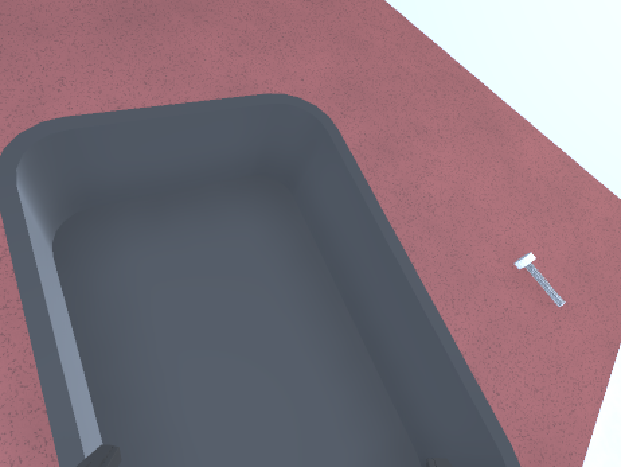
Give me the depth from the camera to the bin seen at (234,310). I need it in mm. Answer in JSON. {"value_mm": 235}
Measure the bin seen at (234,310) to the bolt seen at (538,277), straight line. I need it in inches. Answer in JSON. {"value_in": 8.8}
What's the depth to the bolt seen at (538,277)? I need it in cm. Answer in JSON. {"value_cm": 31.1}
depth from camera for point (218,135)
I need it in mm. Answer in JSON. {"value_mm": 228}
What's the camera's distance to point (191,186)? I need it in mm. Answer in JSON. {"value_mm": 261}
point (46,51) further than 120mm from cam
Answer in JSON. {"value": true}
